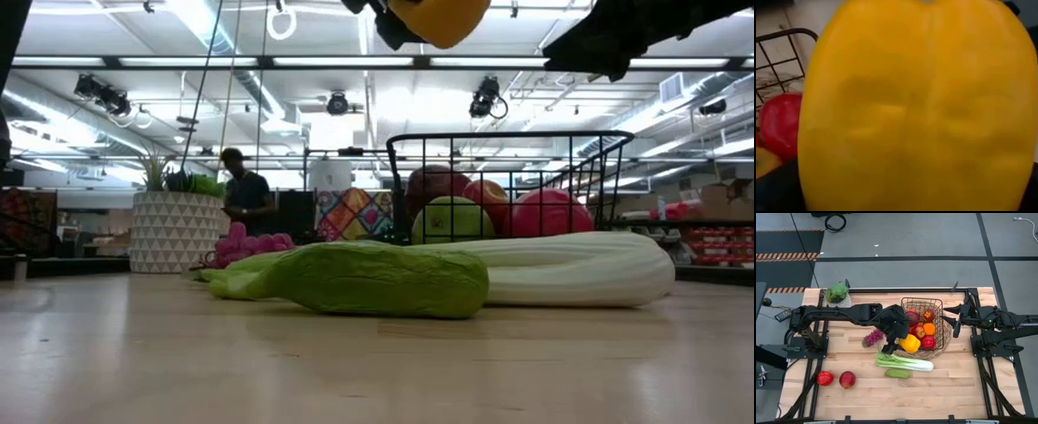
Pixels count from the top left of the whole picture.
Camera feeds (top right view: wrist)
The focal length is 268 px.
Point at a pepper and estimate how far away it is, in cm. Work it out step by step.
Location: (921, 121)
Opposite edges: (799, 124), (1037, 124)
Span in the image = 1037 - 799 = 238 px
Real span ~ 6.4 cm
Depth = focal length * real span / span in the image = 268 * 6.4 / 238 = 7.2 cm
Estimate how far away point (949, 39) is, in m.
0.069
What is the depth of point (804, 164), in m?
0.074
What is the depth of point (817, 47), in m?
0.073
